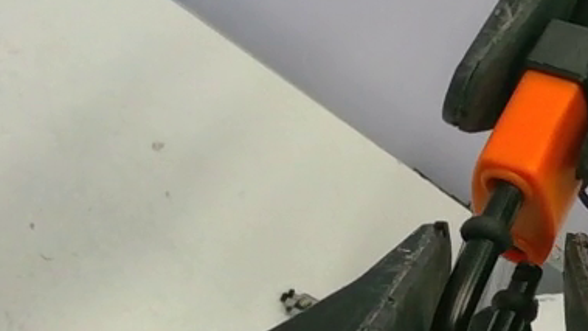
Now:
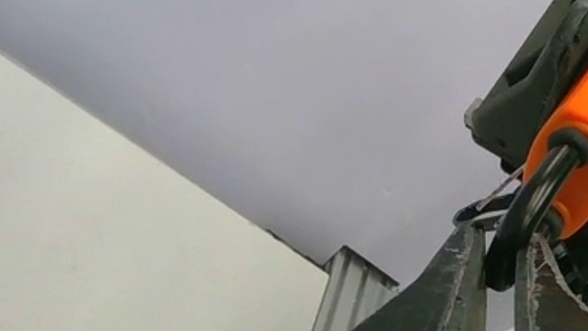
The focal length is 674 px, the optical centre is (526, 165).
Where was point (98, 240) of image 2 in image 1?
[261, 171]
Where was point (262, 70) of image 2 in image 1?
[404, 11]
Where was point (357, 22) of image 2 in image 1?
out of view
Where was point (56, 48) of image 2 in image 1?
[226, 0]
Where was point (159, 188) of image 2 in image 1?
[314, 127]
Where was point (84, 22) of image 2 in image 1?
out of view
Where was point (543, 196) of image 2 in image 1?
moved
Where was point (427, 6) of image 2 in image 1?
out of view
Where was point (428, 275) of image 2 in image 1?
on the gripper
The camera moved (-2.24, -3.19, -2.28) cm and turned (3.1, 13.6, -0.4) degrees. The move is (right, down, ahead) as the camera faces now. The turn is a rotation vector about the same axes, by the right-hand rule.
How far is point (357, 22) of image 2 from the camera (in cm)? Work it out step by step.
Same point in image 1: out of view, so can't triangulate
Estimated depth ≈ 72.3 cm
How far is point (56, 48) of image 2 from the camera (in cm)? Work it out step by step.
Same point in image 1: (226, 0)
Lens distortion: too large to triangulate
Estimated depth ≈ 71.3 cm
